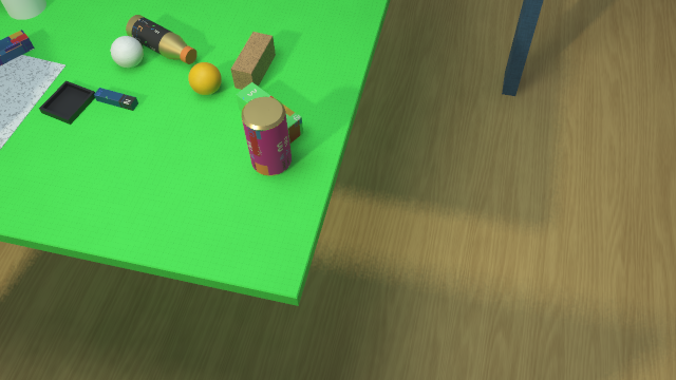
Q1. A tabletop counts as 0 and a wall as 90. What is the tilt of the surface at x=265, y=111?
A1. 0°

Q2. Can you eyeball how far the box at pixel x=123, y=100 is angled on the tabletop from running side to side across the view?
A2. 20°

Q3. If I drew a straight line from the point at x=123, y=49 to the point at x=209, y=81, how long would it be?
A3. 17.8 cm

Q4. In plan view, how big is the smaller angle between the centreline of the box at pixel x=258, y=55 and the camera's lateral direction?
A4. 71°

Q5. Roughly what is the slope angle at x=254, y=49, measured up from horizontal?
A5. 0°

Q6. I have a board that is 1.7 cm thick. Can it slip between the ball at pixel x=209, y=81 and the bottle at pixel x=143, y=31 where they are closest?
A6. Yes

